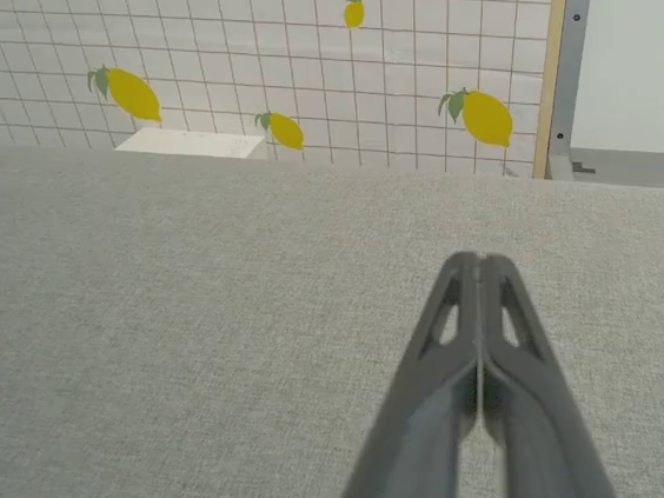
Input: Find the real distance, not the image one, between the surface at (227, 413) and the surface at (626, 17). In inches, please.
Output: About 36.6 inches
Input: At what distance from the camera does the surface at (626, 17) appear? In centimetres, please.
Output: About 87.3 centimetres
